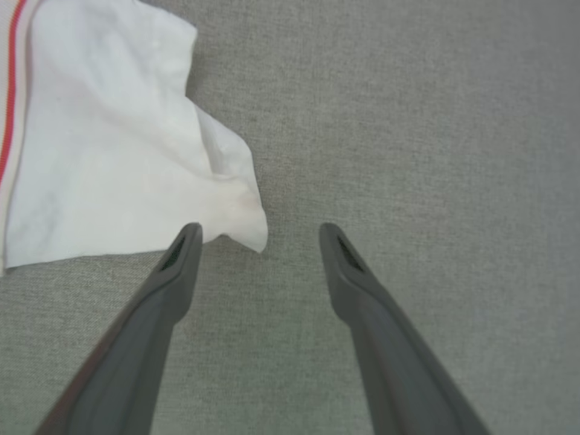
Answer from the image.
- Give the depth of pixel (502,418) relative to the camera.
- Approximately 7.0 in
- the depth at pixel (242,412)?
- Approximately 5.7 in
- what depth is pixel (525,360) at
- Approximately 7.3 in
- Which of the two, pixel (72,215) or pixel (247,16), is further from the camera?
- Pixel (247,16)
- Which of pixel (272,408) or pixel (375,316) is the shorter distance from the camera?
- Pixel (375,316)
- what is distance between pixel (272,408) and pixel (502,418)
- Approximately 5.3 in
